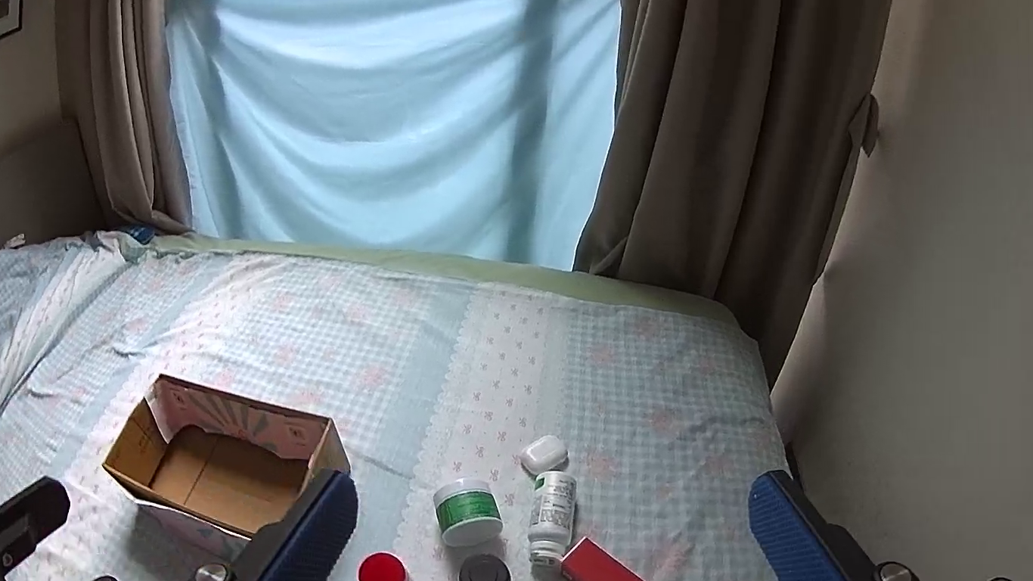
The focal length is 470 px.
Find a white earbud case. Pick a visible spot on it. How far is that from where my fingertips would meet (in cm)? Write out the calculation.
Where the fingertips would meet: pixel (554, 472), depth: about 12.9 cm
White earbud case: pixel (544, 454), depth: about 58.0 cm
Forward = object depth - fingertip depth = 58.0 - 12.9 = 45.1 cm
Right of the fingertips: about -0.8 cm
Down from the fingertips: about 10.3 cm
Straight-line distance = sqrt(forward^2 + right^2 + down^2) = sqrt(45.1^2 + (-0.8)^2 + 10.3^2) = 46.3 cm
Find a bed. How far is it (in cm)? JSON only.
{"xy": [626, 371], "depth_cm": 72.2}
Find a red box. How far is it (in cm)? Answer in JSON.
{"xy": [609, 579], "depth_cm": 43.4}
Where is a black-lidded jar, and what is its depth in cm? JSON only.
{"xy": [484, 580], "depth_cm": 42.2}
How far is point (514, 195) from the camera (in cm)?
106.3
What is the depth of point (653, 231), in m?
0.851
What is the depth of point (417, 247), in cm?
117.2
